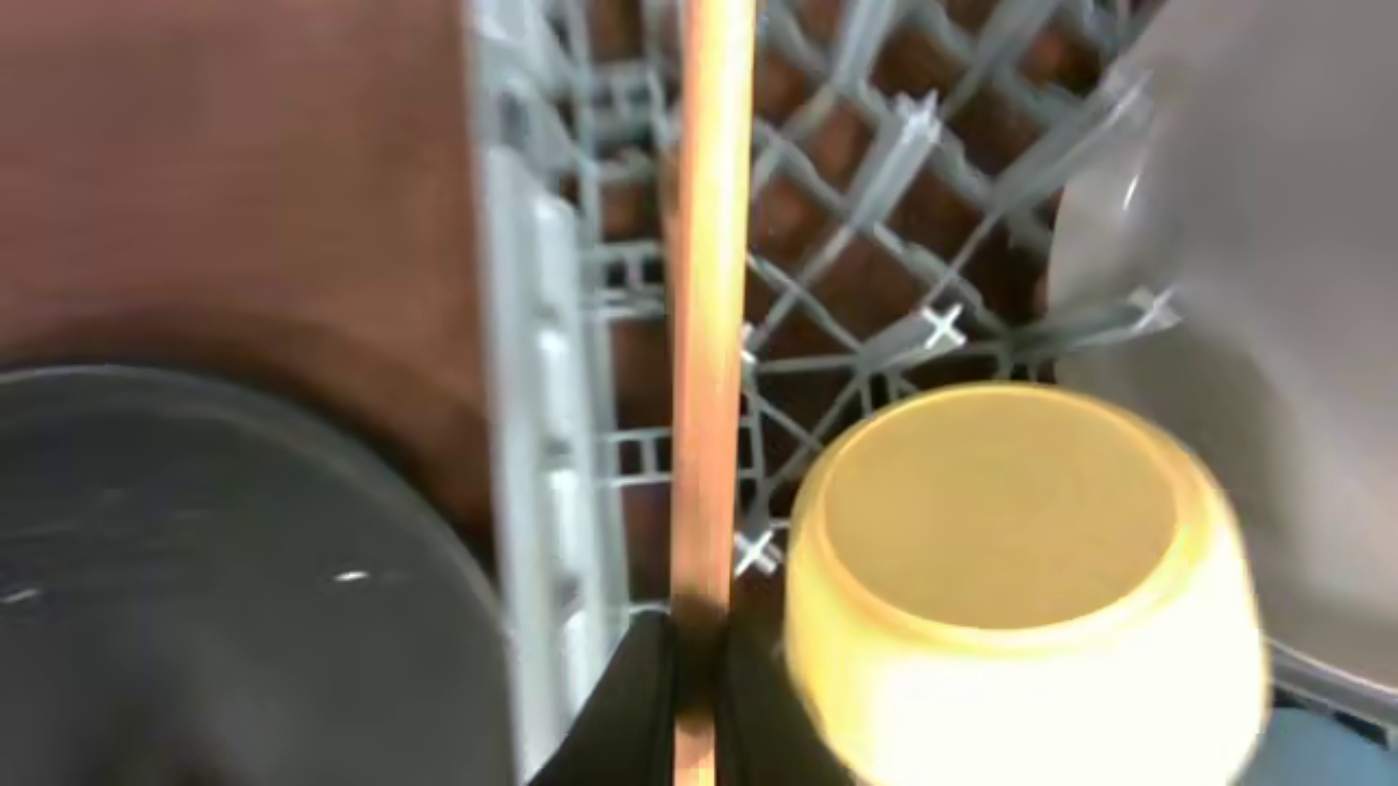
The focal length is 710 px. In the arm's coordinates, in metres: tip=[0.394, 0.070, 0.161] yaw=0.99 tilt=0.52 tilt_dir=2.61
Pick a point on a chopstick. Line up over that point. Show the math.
Chopstick: at (711, 306)
Where the gripper would land: (691, 651)
Error right in the picture: about 0.003 m
Error up in the picture: about 0.044 m
Picture right, in the arm's axes = (cos(yaw), sin(yaw)) = (cos(0.99), sin(0.99)) = (0.549, 0.836)
Picture up, in the arm's axes = (-sin(yaw), cos(yaw)) = (-0.836, 0.549)
Move = error right * picture right + error up * picture up = 0.003 * (0.549, 0.836) + 0.044 * (-0.836, 0.549) = (-0.035, 0.027) m
Goal = tip + move = (0.394, 0.070) + (-0.035, 0.027) = (0.359, 0.097) m
Length of the move = sqrt((-0.035)^2 + 0.027^2) = 0.044 m
Already lined up (within 0.02 m)? 0.044 >= 0.02, so no
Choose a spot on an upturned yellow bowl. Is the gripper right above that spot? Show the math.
Upturned yellow bowl: at (1016, 573)
Where the gripper would land: (691, 651)
Error right in the picture: about 0.069 m
Error up in the picture: about 0.000 m
Picture right, in the arm's axes = (cos(yaw), sin(yaw)) = (cos(0.99), sin(0.99)) = (0.549, 0.836)
Picture up, in the arm's axes = (-sin(yaw), cos(yaw)) = (-0.836, 0.549)
Move = error right * picture right + error up * picture up = 0.069 * (0.549, 0.836) + 0.000 * (-0.836, 0.549) = (0.038, 0.058) m
Goal = tip + move = (0.394, 0.070) + (0.038, 0.058) = (0.432, 0.128) m
Length of the move = sqrt(0.038^2 + 0.058^2) = 0.069 m
Lined up (within 0.02 m)? 0.069 >= 0.02, so no
